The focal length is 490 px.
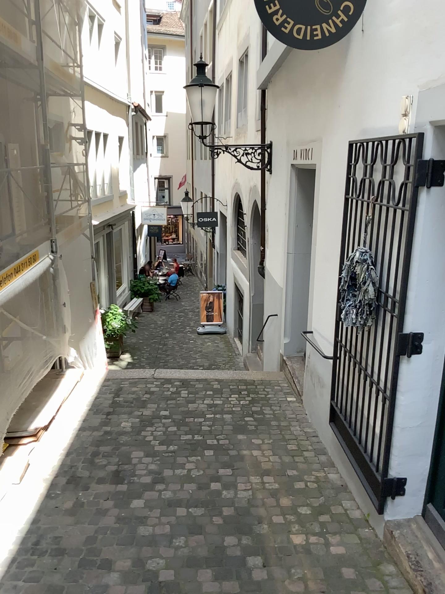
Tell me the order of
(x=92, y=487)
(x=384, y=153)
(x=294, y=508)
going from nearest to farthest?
(x=384, y=153), (x=294, y=508), (x=92, y=487)

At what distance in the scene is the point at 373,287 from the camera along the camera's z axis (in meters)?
2.75

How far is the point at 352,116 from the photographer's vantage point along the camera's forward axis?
329 centimetres

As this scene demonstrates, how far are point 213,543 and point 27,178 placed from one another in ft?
11.2

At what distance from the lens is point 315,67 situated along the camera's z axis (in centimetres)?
417

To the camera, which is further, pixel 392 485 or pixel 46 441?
pixel 46 441

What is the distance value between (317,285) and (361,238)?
1.09 m

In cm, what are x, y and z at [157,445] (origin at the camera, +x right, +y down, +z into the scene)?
(-55, 125, 412)

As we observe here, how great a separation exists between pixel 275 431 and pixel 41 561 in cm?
227

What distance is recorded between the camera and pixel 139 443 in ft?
13.7

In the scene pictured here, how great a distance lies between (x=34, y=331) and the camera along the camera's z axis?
15.0 ft

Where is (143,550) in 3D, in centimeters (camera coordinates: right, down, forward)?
(-45, 142, 277)

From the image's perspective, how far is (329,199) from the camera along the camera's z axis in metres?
3.88

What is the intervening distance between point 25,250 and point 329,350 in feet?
9.34

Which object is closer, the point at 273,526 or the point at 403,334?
the point at 403,334

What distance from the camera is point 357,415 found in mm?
3191

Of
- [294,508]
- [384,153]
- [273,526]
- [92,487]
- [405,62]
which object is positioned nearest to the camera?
[405,62]

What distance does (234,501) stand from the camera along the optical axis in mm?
3270

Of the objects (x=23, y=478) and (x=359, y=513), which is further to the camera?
(x=23, y=478)

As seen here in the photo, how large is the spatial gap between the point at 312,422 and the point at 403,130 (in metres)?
2.56

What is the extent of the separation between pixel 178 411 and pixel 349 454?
1.97 m

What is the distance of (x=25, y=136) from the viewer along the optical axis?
14.3ft

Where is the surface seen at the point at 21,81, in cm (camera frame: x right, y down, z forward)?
(-174, -184, 425)
